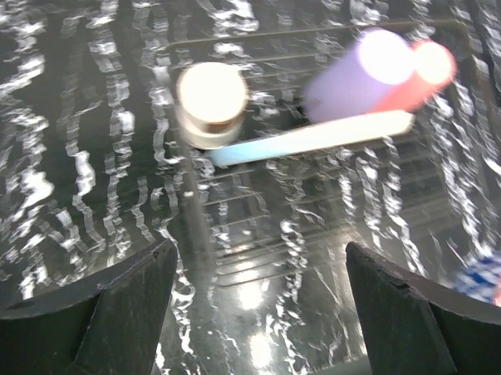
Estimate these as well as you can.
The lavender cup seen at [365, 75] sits 263 mm from the gripper's fingertips.
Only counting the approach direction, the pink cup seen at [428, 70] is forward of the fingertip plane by 280 mm.
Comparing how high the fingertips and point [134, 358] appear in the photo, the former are higher.
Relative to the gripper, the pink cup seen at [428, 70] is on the right.
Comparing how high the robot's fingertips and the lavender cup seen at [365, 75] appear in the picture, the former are lower.
